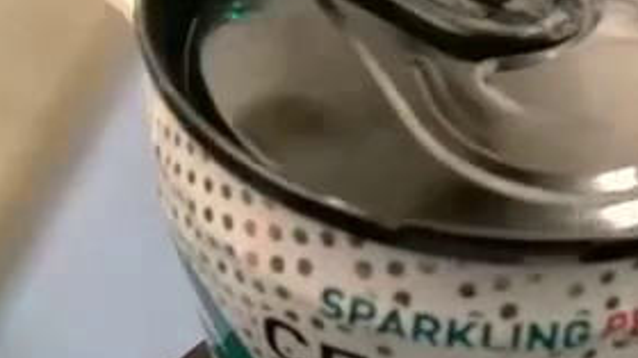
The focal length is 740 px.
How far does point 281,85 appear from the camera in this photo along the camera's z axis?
65mm

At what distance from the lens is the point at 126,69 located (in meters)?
0.428

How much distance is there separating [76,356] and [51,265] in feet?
0.158

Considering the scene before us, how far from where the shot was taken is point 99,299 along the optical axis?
1.028 feet

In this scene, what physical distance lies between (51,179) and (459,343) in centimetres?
33.9

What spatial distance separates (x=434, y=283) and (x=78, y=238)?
0.306 meters

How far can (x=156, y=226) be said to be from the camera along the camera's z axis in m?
0.346

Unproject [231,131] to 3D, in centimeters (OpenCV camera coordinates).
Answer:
(-0.7, -0.4, 6.3)

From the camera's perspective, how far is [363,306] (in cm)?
5.4

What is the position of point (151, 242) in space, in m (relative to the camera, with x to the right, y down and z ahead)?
(-0.075, 0.030, 0.339)

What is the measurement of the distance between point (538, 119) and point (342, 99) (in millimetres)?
17

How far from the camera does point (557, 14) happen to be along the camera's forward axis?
67 millimetres

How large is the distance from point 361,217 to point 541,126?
2.0cm

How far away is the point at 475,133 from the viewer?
0.200 ft

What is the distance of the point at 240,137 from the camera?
62mm

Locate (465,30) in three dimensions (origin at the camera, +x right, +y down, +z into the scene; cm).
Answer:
(1.3, -1.3, 6.6)

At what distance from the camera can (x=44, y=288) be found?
0.314 metres
